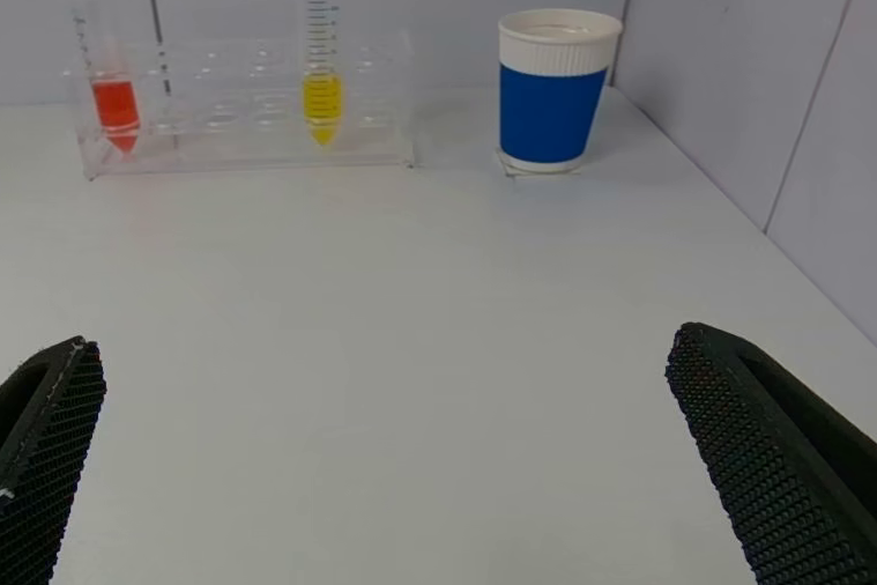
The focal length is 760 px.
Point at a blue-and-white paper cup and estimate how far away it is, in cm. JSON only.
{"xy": [556, 42], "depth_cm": 45.4}
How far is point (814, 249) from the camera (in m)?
0.400
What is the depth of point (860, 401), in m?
0.323
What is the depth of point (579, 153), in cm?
51.4
